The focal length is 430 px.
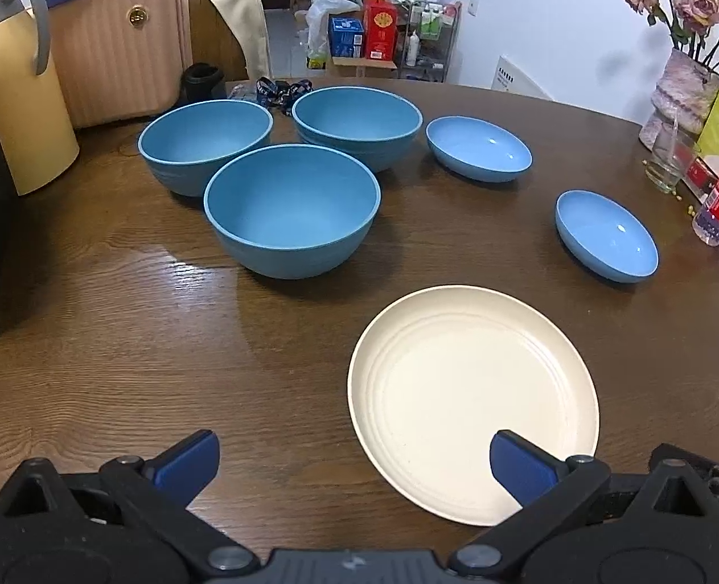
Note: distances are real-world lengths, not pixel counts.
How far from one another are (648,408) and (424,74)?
85.04 inches

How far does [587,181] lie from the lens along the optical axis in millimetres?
573

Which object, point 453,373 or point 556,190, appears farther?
point 556,190

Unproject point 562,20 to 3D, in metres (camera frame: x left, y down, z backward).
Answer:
(-0.658, -0.906, -1.072)

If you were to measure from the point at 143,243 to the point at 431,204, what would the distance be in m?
0.317

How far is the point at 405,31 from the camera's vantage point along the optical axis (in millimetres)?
1848

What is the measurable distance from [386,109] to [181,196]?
27.4 centimetres

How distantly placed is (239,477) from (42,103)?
0.519 m

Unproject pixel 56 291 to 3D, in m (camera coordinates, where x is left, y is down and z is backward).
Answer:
(0.305, -0.008, -0.351)

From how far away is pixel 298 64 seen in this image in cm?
268.3

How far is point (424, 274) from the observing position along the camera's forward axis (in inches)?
15.89

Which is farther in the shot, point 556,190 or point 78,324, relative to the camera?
point 556,190

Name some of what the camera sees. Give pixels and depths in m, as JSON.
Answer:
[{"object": "pink suitcase", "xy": [119, 46], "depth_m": 0.464}, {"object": "dark wooden bench", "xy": [102, 320], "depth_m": 0.335}, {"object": "cream plate", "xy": [472, 399], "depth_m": 0.314}]

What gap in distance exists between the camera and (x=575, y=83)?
109.3 cm

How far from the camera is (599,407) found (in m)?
0.323

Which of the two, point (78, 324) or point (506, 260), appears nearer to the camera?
point (78, 324)

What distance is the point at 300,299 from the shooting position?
1.214 ft

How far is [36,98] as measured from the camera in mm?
385
